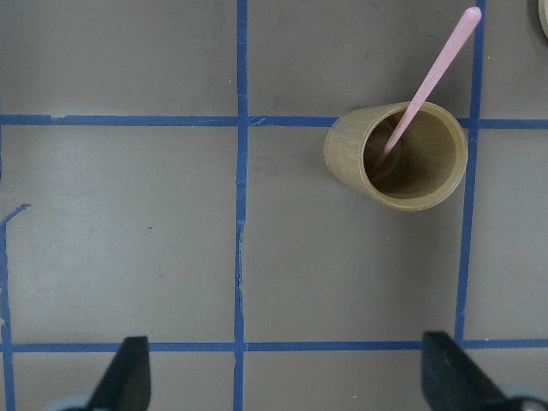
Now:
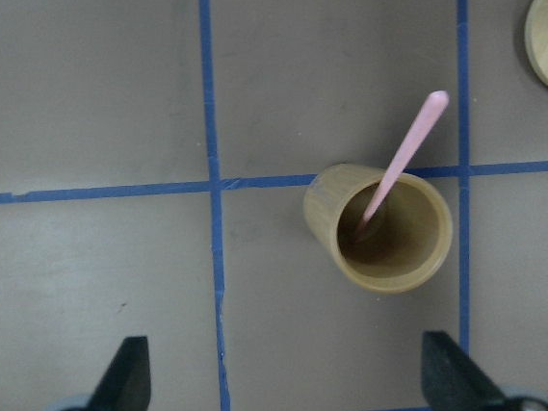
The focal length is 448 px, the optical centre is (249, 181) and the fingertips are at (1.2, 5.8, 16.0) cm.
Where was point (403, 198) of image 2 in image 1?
[420, 135]
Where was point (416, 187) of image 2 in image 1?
[437, 116]
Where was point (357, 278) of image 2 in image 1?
[381, 197]
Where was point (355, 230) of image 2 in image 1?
[376, 166]
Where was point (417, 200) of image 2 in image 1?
[436, 132]
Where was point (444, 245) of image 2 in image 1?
[459, 172]
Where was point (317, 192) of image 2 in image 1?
[339, 129]
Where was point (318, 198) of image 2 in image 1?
[341, 135]
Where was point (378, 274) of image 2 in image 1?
[398, 196]
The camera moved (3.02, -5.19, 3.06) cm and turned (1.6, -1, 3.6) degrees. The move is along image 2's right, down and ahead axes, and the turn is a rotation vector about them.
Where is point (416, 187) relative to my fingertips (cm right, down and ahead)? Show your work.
Same point in image 1: (437, 116)
Lens distortion: small
Without the rotation = (437, 116) rotated by (-1.6, 1, -3.6) degrees = (441, 116)
Parallax in y = 116 − 187 = -71 px
Pixels from centre = 116 − 181 = -65 px
Depth = (focal length × move down − pixels from centre × move ahead) / parallax = (448 × (-5.19) − (-65) × 3.06) / (-71) = (-2325.12 − (-198.9)) / (-71) = -2126.22 / (-71) = 29.9 cm
Right of the camera = (x − centre x) × depth / focal length = (416 − 249) × 29.9 / 448 = 11.1 cm
Down from the camera = (y − centre y) × depth / focal length = (187 − 181) × 29.9 / 448 = 0.4 cm
Offset = (right, down, depth) − fingertips = (11.1, 0.4, 29.9) − (1.2, 5.8, 16.0) = (9.9, -5.4, 13.9) cm
Is that point where the fingertips would close? no
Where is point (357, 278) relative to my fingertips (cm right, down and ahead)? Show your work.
Same point in image 1: (381, 197)
Lens distortion: small
Without the rotation = (381, 197) rotated by (-1.6, 1, -3.6) degrees = (391, 201)
Parallax in y = 201 − 278 = -77 px
Pixels from centre = 201 − 181 = 20 px
Depth = (focal length × move down − pixels from centre × move ahead) / parallax = (448 × (-5.19) − 20 × 3.06) / (-77) = (-2325.12 − 61.2) / (-77) = -2386.32 / (-77) = 31.0 cm
Right of the camera = (x − centre x) × depth / focal length = (357 − 249) × 31.0 / 448 = 7.5 cm
Down from the camera = (y − centre y) × depth / focal length = (278 − 181) × 31.0 / 448 = 6.7 cm
Offset = (right, down, depth) − fingertips = (7.5, 6.7, 31.0) − (1.2, 5.8, 16.0) = (6.3, 0.9, 15.0) cm
Is that point where the fingertips would close? no
